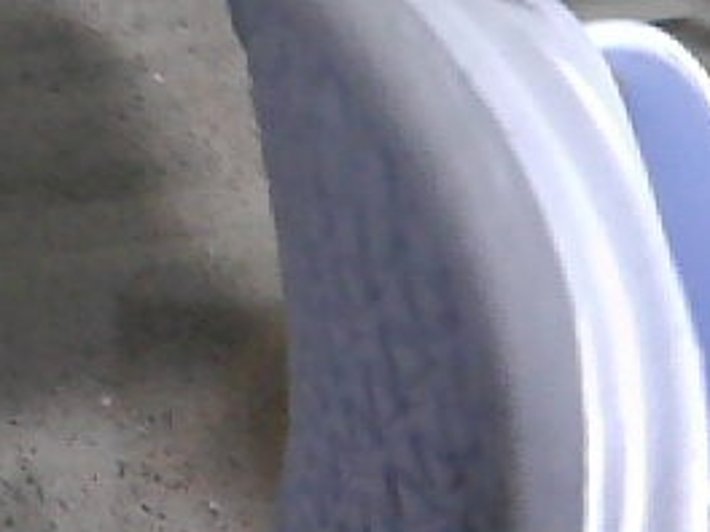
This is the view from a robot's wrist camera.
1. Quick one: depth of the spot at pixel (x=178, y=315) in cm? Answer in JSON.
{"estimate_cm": 41.5}
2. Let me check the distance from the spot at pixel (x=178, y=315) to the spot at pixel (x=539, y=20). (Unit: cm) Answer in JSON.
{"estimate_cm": 28.2}
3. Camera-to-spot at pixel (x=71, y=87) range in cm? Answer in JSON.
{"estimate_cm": 37.5}
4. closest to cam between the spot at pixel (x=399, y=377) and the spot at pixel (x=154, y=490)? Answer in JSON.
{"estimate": "spot at pixel (x=399, y=377)"}
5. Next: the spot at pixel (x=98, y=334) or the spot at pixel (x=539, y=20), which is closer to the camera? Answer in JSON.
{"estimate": "spot at pixel (x=539, y=20)"}
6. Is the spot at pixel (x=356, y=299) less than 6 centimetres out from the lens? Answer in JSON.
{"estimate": false}
